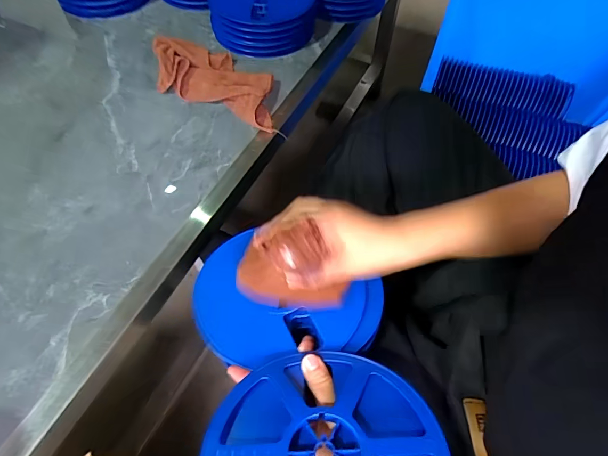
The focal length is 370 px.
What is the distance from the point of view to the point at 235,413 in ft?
0.975

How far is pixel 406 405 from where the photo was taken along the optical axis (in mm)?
302

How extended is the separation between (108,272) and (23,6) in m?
0.870

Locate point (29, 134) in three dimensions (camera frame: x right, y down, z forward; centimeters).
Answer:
(-37.9, -12.9, 50.8)

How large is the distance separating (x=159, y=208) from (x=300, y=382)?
27.2cm

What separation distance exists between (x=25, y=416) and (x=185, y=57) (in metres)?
0.493

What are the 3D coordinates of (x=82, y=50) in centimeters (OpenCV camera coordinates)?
(-36.8, -29.5, 61.2)

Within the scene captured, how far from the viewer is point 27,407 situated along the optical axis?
1.097 feet

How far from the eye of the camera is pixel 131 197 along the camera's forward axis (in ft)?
1.513

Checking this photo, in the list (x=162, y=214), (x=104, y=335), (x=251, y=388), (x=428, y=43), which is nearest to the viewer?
(x=251, y=388)

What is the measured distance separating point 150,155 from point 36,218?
152 millimetres

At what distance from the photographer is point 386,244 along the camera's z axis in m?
0.351

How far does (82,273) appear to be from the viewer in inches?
15.94

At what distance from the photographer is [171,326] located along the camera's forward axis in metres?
0.749

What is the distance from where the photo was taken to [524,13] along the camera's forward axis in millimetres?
829

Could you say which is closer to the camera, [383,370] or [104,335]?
[383,370]

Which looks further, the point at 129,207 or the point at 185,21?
the point at 185,21

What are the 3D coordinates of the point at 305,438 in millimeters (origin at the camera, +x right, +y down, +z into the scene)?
(1, 165, 289)

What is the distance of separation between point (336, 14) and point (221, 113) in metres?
0.302

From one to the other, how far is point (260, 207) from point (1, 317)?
24.81 inches

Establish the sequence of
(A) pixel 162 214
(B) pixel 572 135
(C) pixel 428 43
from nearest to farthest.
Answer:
(A) pixel 162 214, (B) pixel 572 135, (C) pixel 428 43

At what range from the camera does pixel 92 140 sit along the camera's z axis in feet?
1.656

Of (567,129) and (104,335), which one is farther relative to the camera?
(567,129)
